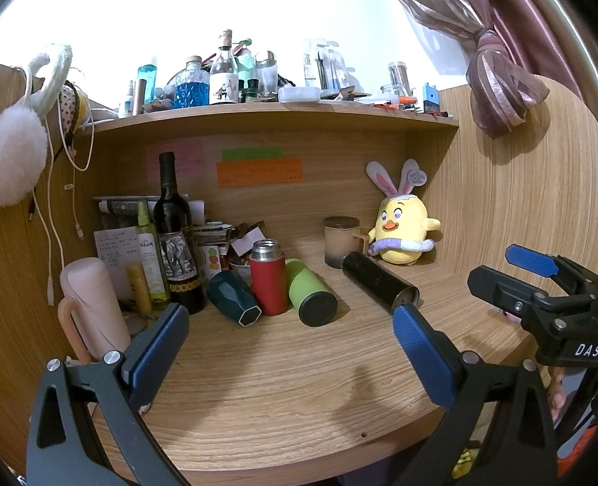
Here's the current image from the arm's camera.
Q: Check if the spot at column 315, row 348 is closer to camera than the pink jug at column 93, row 308. Return a boolean.
A: false
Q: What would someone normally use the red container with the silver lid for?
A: It is normally used for carrying drinks and keeping them hot or cold.
Q: what's the real distance the green cup at column 310, row 293 to the dark teal cup at column 233, row 296
A: approx. 0.124m
Q: Is the black tube cup at column 377, row 283 more distant from the camera than 0.3m? Return a boolean.
A: true
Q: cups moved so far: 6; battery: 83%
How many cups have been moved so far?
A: So far, 6 cups have been moved.
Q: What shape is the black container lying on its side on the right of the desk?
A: It is a long cylinder.
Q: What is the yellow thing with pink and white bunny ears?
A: A plush toy
